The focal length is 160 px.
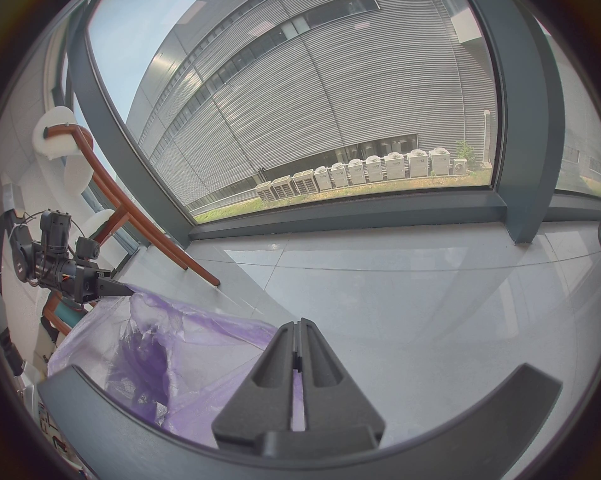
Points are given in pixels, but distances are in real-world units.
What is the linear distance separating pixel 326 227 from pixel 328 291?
0.20 m

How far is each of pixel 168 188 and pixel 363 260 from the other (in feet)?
3.54

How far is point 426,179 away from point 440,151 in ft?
0.27

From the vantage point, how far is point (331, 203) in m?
0.51

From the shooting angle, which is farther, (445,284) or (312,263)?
(312,263)

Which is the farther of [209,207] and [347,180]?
[209,207]

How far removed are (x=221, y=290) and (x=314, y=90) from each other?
2.083 ft

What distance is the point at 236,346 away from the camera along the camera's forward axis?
0.34m

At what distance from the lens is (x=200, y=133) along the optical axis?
474 millimetres

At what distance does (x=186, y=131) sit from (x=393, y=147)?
2.346 ft

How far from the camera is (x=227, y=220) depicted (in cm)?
78.1

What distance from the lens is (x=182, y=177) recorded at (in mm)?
683

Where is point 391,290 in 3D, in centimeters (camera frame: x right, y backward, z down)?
(18.3, -29.7, 10.2)

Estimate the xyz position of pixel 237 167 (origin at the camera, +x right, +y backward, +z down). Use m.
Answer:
(-0.232, -0.550, -0.268)

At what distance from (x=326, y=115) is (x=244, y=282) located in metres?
0.52

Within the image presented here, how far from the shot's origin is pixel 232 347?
344 mm

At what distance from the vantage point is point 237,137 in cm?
45.9

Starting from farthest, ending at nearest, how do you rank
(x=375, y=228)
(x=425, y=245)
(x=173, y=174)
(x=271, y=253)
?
(x=173, y=174), (x=271, y=253), (x=375, y=228), (x=425, y=245)

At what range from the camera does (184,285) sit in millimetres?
615

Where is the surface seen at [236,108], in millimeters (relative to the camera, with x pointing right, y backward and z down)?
(-189, -384, -388)

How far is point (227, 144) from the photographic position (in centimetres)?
48.7

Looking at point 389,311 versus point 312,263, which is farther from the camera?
point 312,263

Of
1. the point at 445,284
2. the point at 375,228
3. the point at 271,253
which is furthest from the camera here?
the point at 271,253
